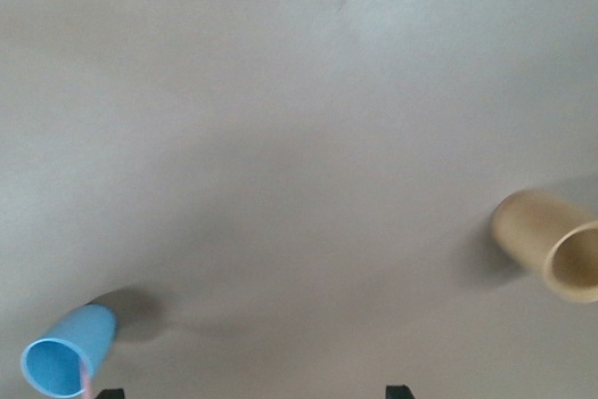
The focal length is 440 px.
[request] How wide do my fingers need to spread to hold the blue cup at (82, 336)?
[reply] 7.1 cm.
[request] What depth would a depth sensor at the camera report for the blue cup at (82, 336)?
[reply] 49.6 cm.
